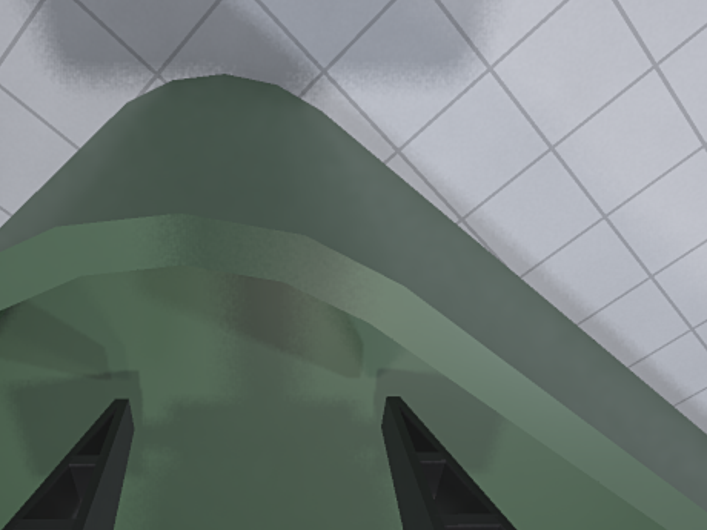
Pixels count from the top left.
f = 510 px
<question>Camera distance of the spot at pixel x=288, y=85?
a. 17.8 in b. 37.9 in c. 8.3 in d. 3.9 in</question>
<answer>d.</answer>
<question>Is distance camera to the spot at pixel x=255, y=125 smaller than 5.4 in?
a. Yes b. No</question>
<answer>a.</answer>
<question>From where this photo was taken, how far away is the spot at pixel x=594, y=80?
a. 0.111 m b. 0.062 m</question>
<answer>a.</answer>
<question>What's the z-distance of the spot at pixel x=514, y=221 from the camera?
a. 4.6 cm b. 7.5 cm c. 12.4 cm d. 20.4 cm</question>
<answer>c.</answer>
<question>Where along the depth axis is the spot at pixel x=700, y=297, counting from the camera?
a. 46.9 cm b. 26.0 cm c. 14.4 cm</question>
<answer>c.</answer>
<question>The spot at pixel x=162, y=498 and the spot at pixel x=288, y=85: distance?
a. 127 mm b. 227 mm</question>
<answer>a.</answer>
